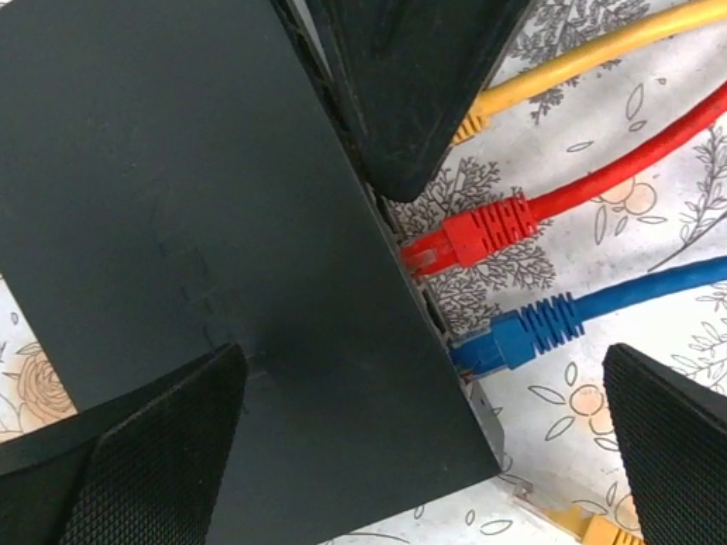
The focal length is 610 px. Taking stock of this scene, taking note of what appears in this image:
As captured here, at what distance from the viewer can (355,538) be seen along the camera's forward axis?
0.19 m

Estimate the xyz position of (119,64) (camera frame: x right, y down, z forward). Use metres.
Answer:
(-0.059, -0.051, 0.155)

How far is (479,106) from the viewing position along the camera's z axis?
0.15m

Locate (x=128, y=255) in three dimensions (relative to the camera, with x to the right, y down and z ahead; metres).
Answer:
(-0.059, -0.004, 0.162)

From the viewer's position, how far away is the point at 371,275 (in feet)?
0.48

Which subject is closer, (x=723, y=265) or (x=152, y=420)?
(x=152, y=420)

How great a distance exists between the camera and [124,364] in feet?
0.55

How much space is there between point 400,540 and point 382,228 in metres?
0.10

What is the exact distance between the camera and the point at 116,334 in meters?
0.17

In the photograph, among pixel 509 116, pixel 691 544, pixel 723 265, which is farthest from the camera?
pixel 509 116

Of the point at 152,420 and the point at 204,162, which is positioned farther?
the point at 204,162

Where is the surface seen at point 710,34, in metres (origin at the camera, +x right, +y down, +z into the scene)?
(0.088, -0.061, 0.144)

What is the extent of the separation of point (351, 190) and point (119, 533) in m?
0.09

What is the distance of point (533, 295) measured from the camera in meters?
0.17

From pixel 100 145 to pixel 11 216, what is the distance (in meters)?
0.03

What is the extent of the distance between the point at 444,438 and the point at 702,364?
2.97 inches

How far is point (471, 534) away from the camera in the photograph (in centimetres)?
18.1

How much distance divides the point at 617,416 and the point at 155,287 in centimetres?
11.8

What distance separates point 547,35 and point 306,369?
0.11 m

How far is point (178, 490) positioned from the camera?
0.373 feet

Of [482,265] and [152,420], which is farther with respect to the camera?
[482,265]

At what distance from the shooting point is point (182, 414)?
0.378 ft

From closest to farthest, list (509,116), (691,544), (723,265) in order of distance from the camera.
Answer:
(691,544), (723,265), (509,116)
